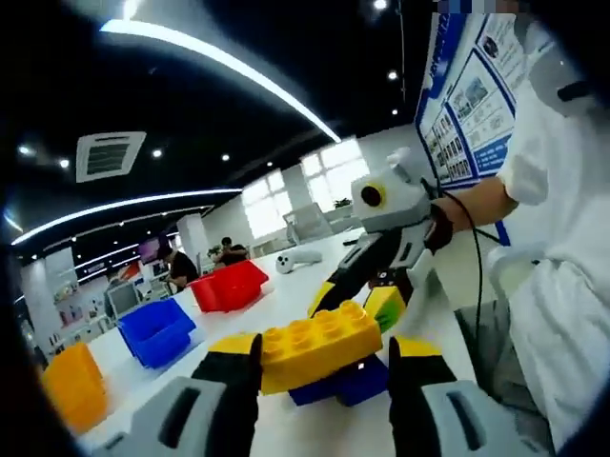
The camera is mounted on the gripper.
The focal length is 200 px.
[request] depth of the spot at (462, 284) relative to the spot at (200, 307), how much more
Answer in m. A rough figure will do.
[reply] About 1.07m.
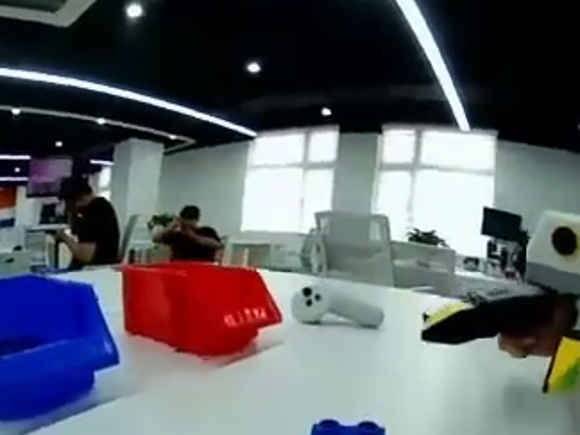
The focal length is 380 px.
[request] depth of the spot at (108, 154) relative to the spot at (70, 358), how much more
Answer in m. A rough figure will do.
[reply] About 5.81m.
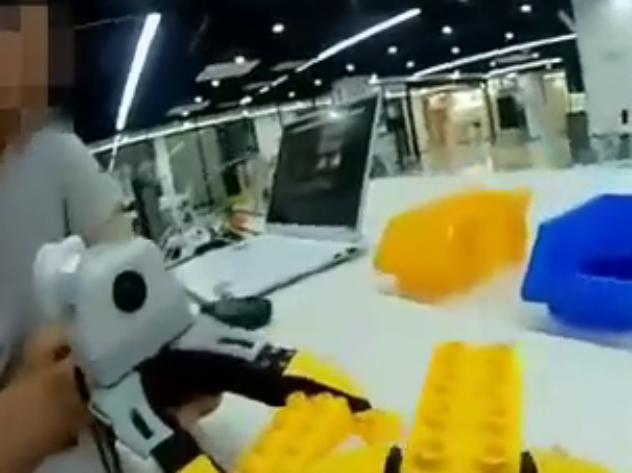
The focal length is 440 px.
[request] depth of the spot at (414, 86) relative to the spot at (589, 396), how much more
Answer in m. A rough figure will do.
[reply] About 4.69m.
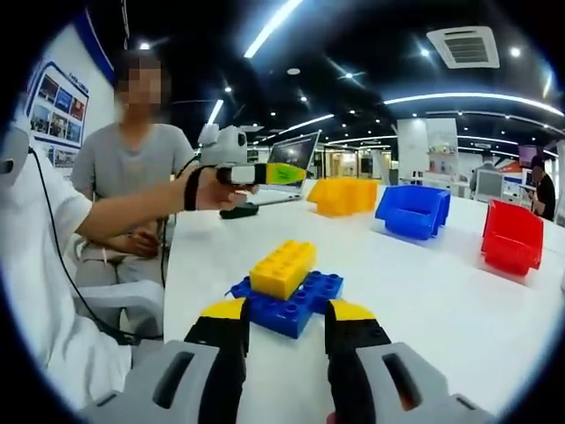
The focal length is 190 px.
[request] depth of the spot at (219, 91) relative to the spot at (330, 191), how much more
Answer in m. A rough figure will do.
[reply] About 2.73m.
